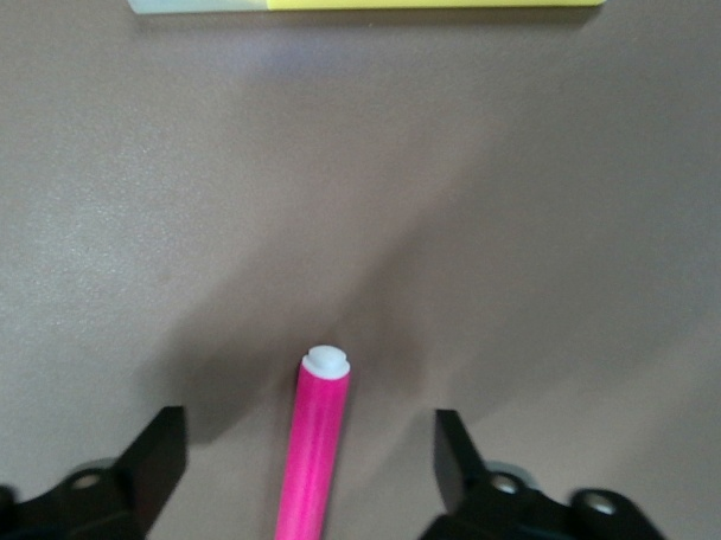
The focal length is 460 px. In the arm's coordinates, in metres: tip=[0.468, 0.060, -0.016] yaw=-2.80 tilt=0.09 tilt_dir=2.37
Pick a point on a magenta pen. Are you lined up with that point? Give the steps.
Magenta pen: pixel (317, 457)
Going straight down, the gripper lands at: (314, 424)
Error right in the image ≈ 0.001 m
Error up in the image ≈ -0.003 m
Image right, in the arm's axes = (cos(yaw), sin(yaw)) = (cos(-2.80), sin(-2.80)) = (-0.942, -0.335)
Image up, in the arm's axes = (-sin(yaw), cos(yaw)) = (0.335, -0.942)
Move = error right · image right + error up · image up = 0.001 · (-0.942, -0.335) + (-0.003) · (0.335, -0.942) = (-0.002, 0.002) m
New position = tip + move = (0.468, 0.060) + (-0.002, 0.002) = (0.466, 0.062) m
Distance to move = √((-0.002)² + 0.002²) = 0.003 m
Lined up (within 0.02 m)? 0.003 < 0.02, so yes
